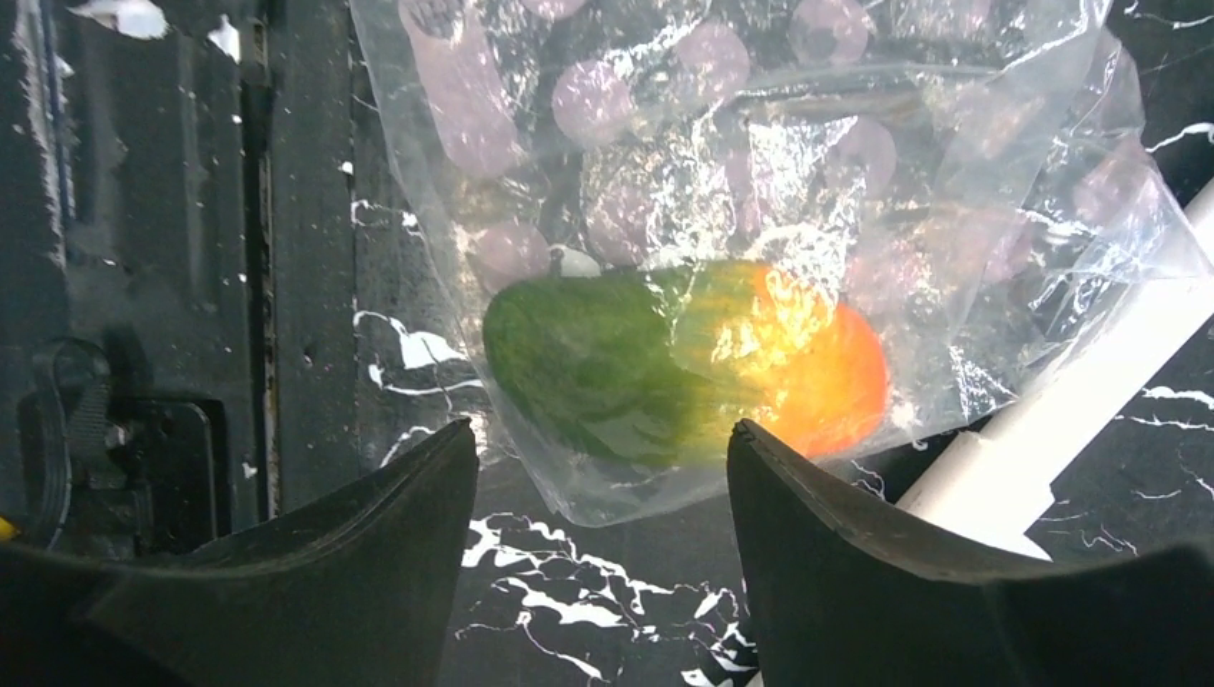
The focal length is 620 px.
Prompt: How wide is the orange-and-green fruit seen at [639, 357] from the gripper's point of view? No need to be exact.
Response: 0.05 m

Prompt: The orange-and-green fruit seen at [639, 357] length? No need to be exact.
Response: 0.12 m

